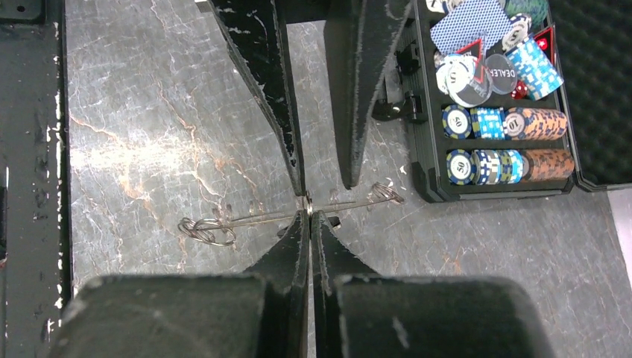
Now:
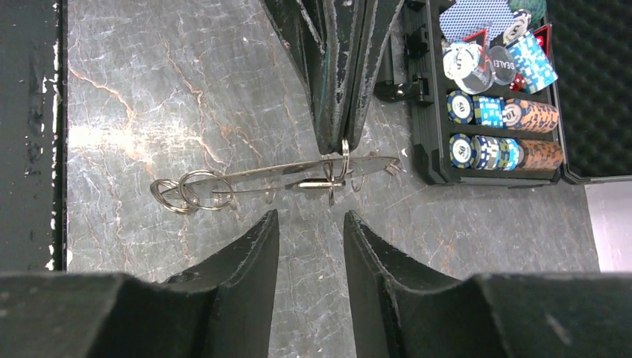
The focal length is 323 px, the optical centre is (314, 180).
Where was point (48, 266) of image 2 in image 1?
[57, 304]
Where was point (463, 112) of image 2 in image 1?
[460, 127]
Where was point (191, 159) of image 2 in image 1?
[187, 194]
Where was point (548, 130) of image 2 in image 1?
[556, 137]
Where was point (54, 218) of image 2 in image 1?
[60, 258]
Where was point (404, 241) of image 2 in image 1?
[406, 261]
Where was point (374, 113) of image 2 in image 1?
[369, 132]
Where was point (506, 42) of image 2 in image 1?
[506, 49]
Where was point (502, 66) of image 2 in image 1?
[501, 75]
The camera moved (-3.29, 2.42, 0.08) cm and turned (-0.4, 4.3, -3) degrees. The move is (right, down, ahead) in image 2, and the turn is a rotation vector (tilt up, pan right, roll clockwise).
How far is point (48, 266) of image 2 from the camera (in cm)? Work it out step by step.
Same point in image 1: (57, 304)
Lens distortion: small
With the camera's turn undone = (57, 304) rotated by (0.4, -4.3, 3) degrees = (9, 295)
Parallax in x = 9 - 48 = -39 px
Pixels from centre = 9 - 314 = -305 px
Depth = (focal length · move right - pixels from centre · move ahead) / parallax = (323 · (-3.29) - (-305) · 0.08) / (-39) = (-1062.67 - (-24.4)) / (-39) = -1038.27 / (-39) = 26.6 cm
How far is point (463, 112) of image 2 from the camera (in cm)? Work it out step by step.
Same point in image 1: (460, 127)
Lens distortion: small
With the camera's turn undone = (460, 127) rotated by (0.4, -4.3, 3) degrees = (434, 133)
Parallax in x = 434 - 463 = -29 px
Pixels from centre = 434 - 314 = 120 px
Depth = (focal length · move right - pixels from centre · move ahead) / parallax = (323 · (-3.29) - 120 · 0.08) / (-29) = (-1062.67 - 9.6) / (-29) = -1072.27 / (-29) = 37.0 cm
